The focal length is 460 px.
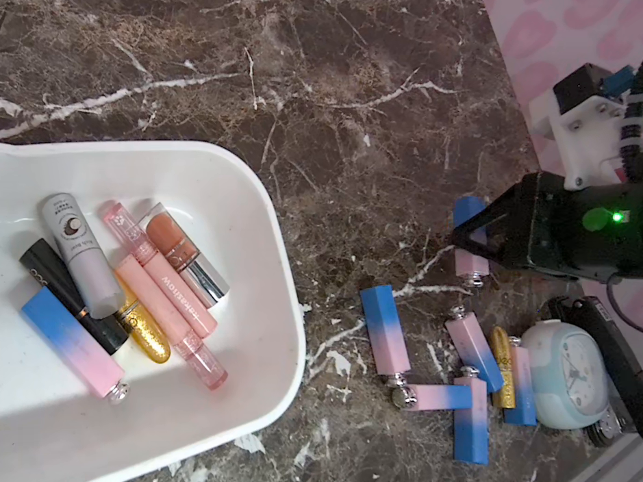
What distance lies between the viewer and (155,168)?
27.6 cm

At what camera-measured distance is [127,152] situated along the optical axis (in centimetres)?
24.8

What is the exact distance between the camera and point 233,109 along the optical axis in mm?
393

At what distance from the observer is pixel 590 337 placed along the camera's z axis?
1.991 ft

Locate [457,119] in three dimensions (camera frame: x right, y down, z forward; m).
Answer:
(0.140, -0.125, 0.606)

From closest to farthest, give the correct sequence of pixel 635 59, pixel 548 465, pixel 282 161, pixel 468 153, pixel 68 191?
pixel 68 191
pixel 282 161
pixel 548 465
pixel 468 153
pixel 635 59

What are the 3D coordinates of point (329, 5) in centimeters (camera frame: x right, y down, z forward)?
(0.0, -22.2, 51.3)

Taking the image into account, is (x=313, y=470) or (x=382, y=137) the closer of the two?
(x=313, y=470)

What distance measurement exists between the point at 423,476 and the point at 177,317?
0.871 feet

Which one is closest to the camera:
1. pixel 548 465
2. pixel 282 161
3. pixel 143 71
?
pixel 143 71

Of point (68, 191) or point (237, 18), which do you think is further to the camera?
point (237, 18)

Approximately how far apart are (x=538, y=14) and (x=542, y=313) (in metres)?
0.379

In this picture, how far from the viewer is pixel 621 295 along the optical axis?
72.4 centimetres

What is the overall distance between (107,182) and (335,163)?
23.8cm

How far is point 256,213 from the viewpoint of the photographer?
12.11 inches

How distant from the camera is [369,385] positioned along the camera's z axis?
1.353ft

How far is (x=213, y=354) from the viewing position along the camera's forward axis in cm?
31.4

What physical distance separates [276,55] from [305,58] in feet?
0.112

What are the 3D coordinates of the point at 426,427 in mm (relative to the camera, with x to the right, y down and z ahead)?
(87, 157, 444)

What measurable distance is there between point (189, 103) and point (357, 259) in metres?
0.195

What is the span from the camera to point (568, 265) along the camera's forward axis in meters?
0.415

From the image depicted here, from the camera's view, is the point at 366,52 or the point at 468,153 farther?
the point at 468,153

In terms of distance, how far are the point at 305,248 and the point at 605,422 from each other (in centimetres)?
42.2
